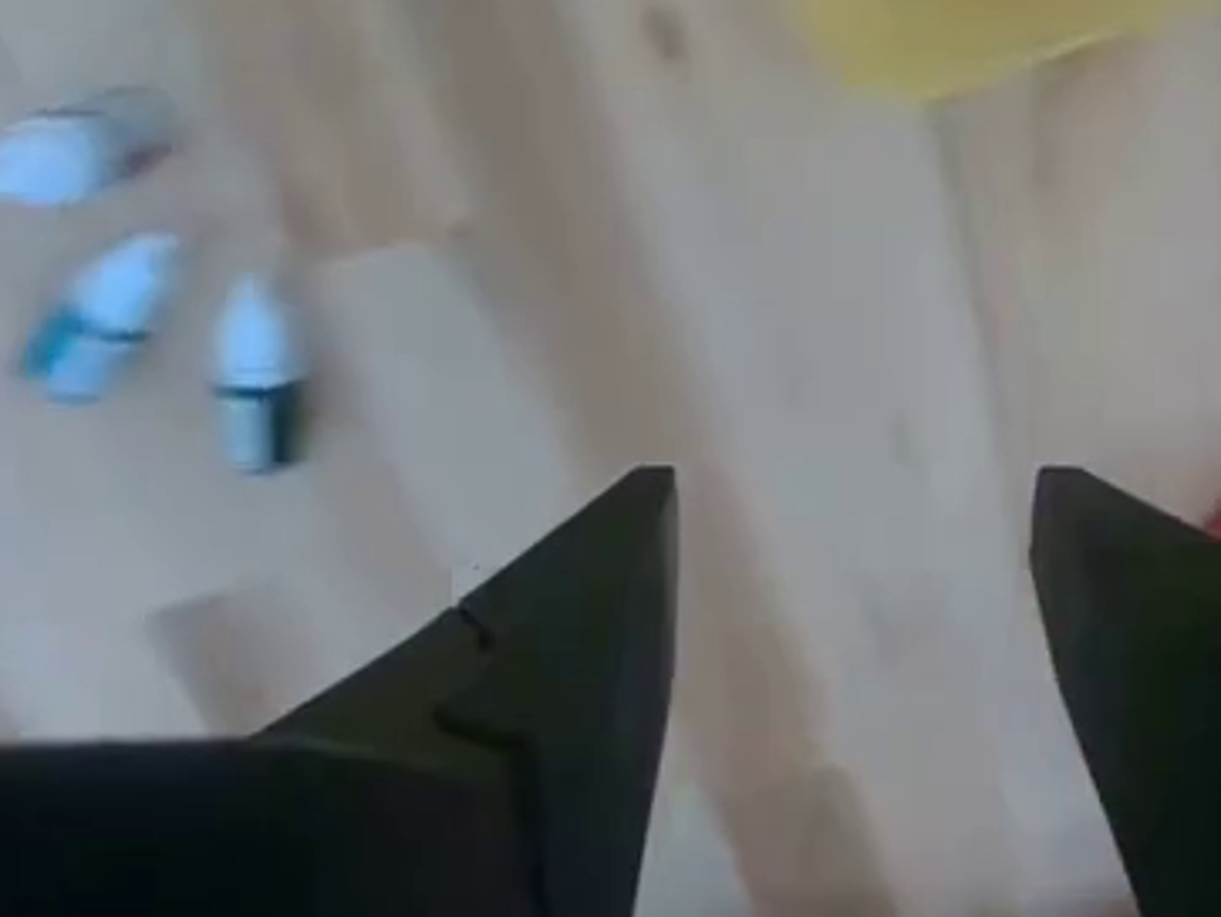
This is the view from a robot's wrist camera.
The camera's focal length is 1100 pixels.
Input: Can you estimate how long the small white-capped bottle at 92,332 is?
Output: 4.6 centimeters.
